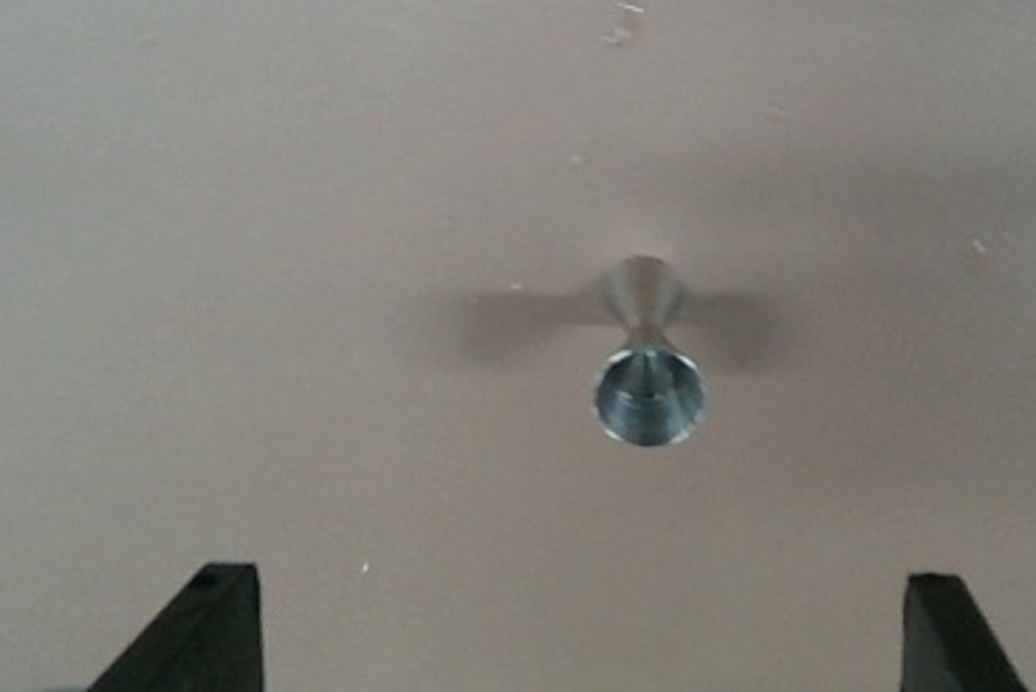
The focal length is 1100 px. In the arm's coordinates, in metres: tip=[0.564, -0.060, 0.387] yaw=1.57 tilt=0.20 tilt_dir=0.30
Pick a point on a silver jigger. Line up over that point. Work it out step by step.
Silver jigger: pixel (653, 385)
Spot straight below the gripper: (582, 120)
Gap right in the picture ≈ 0.026 m
Gap up in the picture ≈ -0.095 m
Picture right, in the arm's axes = (cos(yaw), sin(yaw)) = (cos(1.57), sin(1.57)) = (0.001, 1.000)
Picture up, in the arm's axes = (-sin(yaw), cos(yaw)) = (-1.000, 0.001)
Move = gap right × picture right + gap up × picture up = 0.026 × (0.001, 1.000) + (-0.095) × (-1.000, 0.001) = (0.095, 0.026) m
Goal = tip + move = (0.564, -0.060) + (0.095, 0.026) = (0.659, -0.034) m
Distance to move = √(0.095² + 0.026²) = 0.098 m
Already lined up (within 0.02 m)? 0.098 ≥ 0.02, so no
